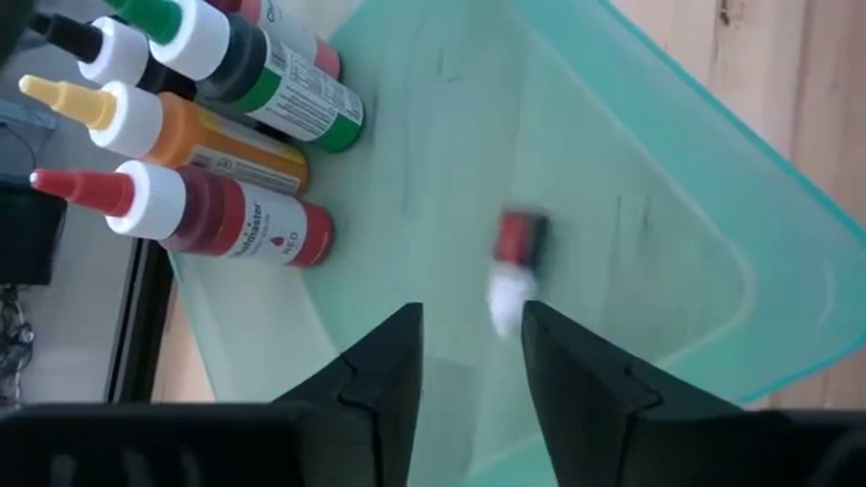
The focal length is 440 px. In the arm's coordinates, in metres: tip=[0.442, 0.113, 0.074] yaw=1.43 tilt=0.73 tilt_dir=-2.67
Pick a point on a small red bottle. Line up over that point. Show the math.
Small red bottle: at (514, 264)
Going straight down, the gripper lands at: (548, 333)
Offset right in the picture ≈ -0.012 m
Offset up in the picture ≈ 0.029 m
Picture right, in the arm's axes = (cos(yaw), sin(yaw)) = (cos(1.43), sin(1.43)) = (0.140, 0.990)
Picture up, in the arm's axes = (-sin(yaw), cos(yaw)) = (-0.990, 0.140)
Move = offset right * picture right + offset up * picture up = -0.012 * (0.140, 0.990) + 0.029 * (-0.990, 0.140) = (-0.030, -0.008) m
New position = tip + move = (0.442, 0.113) + (-0.030, -0.008) = (0.412, 0.105) m
Length of the move = sqrt((-0.030)^2 + (-0.008)^2) = 0.031 m
Lined up before the move (within 0.02 m)? 0.031 >= 0.02, so no
